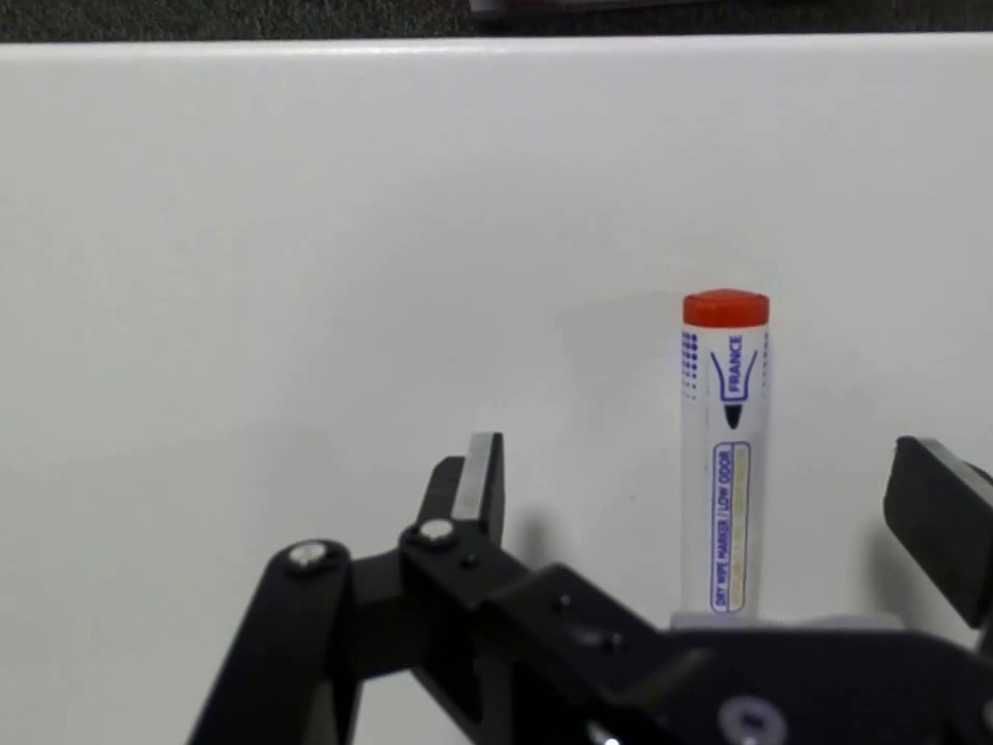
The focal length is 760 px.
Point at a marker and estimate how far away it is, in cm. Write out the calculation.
Pixel: (726, 314)
Edge pixels: (682, 452), (766, 452)
Size in the image = 766 - 682 = 84 px
Actual size ≈ 2.0 cm
Depth = focal length · actual size / size in the image = 760 · 2.0 / 84 = 18.1 cm
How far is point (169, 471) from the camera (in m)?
0.190
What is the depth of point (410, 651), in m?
0.117
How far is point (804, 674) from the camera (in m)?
0.093
